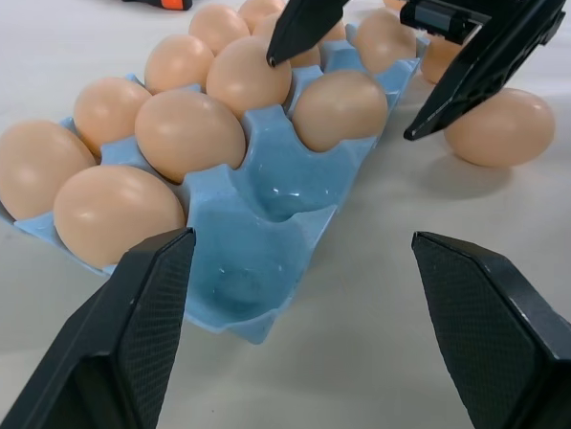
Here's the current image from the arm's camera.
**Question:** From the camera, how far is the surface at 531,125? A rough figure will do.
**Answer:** 17cm.

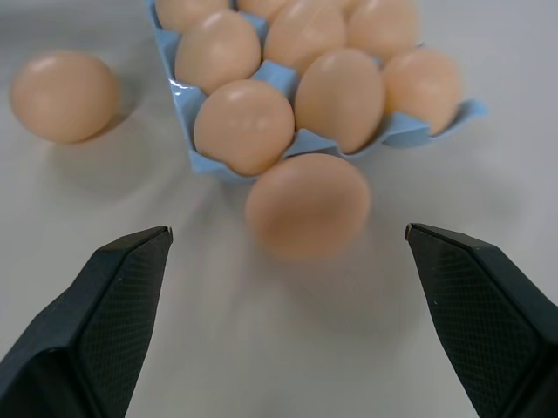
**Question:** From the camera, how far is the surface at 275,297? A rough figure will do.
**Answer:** 13cm.

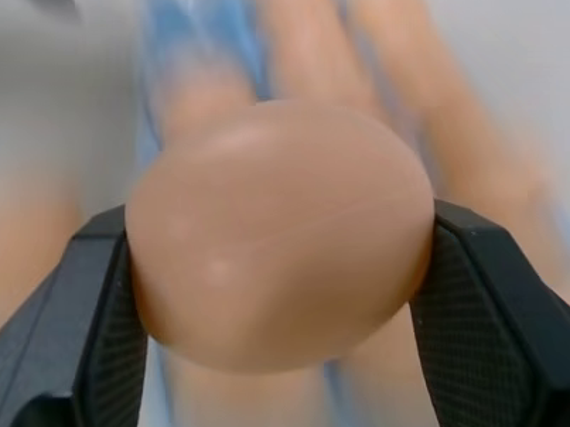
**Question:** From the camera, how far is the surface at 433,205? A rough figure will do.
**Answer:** 9cm.

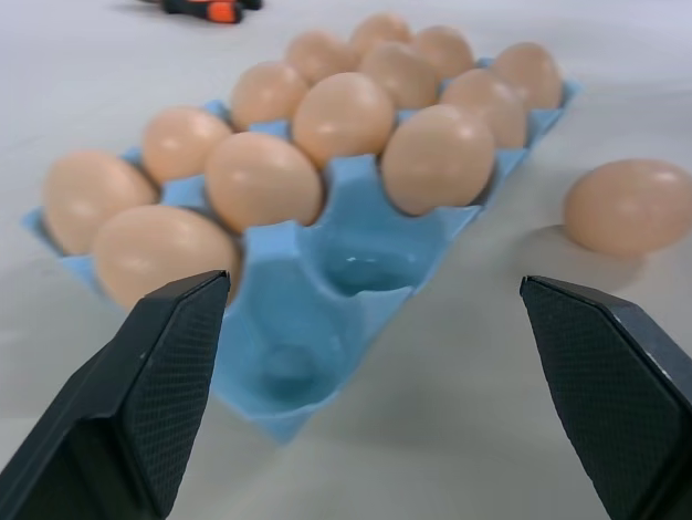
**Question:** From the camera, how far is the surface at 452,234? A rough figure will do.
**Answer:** 14cm.

